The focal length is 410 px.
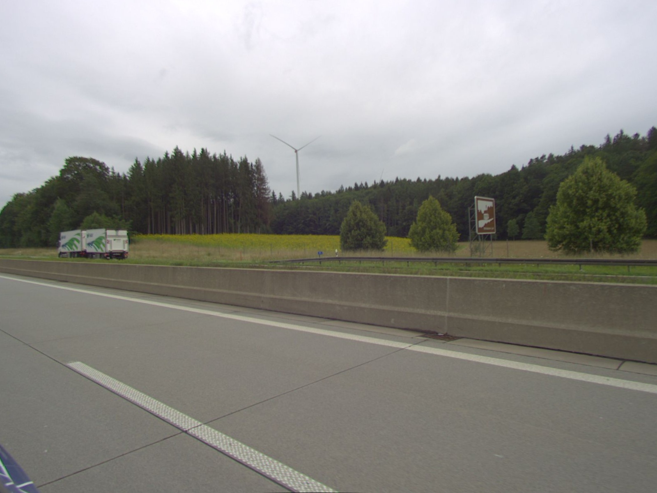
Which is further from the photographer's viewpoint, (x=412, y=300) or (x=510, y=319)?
(x=412, y=300)

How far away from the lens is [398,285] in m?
7.86

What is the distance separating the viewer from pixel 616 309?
5.69m

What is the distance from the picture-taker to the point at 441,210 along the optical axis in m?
39.5

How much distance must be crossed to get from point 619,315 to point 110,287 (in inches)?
667

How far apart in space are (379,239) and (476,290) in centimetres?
3852

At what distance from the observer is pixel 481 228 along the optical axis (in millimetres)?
27293

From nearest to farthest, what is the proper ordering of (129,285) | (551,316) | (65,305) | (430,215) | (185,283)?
(551,316)
(65,305)
(185,283)
(129,285)
(430,215)

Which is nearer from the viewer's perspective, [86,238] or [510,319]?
[510,319]

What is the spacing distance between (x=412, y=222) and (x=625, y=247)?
17314 millimetres

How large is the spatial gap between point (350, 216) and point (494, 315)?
128ft

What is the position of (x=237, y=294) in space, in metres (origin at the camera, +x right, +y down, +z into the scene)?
(-2.45, 1.27, 11.03)

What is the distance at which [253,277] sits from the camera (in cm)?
1073

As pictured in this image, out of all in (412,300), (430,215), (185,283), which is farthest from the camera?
(430,215)

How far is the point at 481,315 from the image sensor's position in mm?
6833

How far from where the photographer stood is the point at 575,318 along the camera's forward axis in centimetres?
597

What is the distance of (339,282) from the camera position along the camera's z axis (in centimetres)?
883

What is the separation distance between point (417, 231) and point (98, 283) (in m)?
29.1

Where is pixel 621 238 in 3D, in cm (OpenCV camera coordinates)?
(2008, -55, 2877)

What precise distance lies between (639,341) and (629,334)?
181 millimetres

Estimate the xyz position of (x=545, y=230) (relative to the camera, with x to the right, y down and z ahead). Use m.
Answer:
(16.42, -1.18, 31.50)

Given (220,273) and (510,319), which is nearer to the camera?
(510,319)

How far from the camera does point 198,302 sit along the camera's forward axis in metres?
11.7
